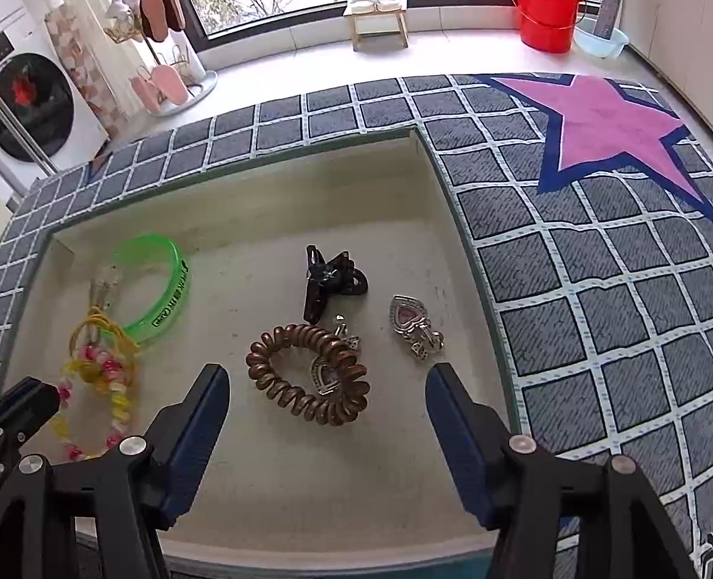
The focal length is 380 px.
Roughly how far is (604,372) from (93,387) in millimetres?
281

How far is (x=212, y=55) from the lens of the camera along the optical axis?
157.3 cm

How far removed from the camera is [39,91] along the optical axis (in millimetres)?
967

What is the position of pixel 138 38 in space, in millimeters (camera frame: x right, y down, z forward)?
(-953, -1127, 1185)

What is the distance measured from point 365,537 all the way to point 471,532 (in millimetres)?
44

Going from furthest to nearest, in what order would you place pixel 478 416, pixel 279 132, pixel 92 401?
pixel 279 132, pixel 92 401, pixel 478 416

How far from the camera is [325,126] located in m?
0.271

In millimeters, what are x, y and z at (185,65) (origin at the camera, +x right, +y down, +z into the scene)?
(-810, -1090, 1449)

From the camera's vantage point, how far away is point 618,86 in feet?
0.849

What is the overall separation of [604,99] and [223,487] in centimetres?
39.8

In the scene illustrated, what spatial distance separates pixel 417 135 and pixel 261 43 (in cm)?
183.1

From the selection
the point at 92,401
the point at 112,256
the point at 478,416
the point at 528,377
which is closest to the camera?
the point at 478,416

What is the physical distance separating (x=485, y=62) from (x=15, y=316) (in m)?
1.650

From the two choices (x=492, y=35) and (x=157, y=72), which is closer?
(x=157, y=72)

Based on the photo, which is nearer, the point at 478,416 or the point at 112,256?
the point at 478,416

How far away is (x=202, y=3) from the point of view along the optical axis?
4.505 ft

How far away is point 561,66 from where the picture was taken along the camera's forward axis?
1.225m

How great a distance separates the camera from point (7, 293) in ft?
0.825

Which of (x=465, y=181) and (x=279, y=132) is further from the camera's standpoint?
(x=279, y=132)

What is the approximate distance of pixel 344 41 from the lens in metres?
1.554

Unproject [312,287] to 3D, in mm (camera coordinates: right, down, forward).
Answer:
(-21, -1, 182)

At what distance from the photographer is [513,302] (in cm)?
17.7
